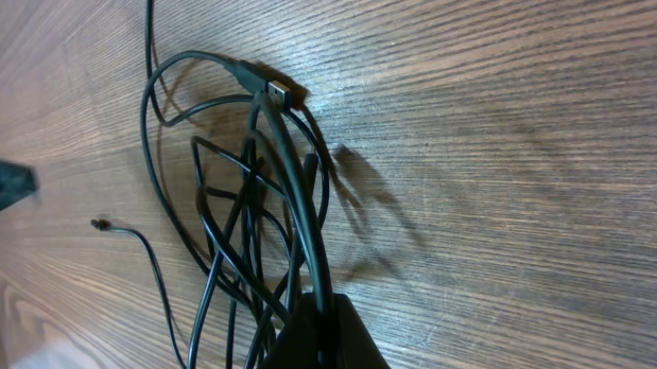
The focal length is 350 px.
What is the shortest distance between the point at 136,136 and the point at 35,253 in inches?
14.20

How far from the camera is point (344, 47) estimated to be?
0.154 meters

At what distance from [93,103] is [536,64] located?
13.03 inches

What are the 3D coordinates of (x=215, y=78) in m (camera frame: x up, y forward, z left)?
(0.063, 0.204, 0.067)

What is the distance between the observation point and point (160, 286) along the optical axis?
285mm

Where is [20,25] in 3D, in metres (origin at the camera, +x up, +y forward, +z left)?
(0.168, 0.359, 0.325)

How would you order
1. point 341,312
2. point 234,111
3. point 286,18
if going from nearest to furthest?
point 341,312, point 286,18, point 234,111

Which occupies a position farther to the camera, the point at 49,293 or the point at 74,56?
the point at 49,293

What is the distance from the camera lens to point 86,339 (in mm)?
420

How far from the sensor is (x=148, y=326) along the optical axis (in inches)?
12.43

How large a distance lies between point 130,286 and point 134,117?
16.4 cm

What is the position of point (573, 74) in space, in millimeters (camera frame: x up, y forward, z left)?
(36, 110, -79)

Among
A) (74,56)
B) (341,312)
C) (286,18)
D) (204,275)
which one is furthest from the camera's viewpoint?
(74,56)

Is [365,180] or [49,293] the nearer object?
[365,180]

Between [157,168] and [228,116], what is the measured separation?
9.2 cm

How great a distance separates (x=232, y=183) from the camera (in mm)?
212

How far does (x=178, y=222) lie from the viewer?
254 mm

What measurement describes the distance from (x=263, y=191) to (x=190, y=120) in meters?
0.076

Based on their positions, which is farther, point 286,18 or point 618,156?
point 286,18

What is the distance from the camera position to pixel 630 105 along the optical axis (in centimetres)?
10.4

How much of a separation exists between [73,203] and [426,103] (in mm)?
387

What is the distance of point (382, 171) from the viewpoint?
0.154m

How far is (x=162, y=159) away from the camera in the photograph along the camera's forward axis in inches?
9.90
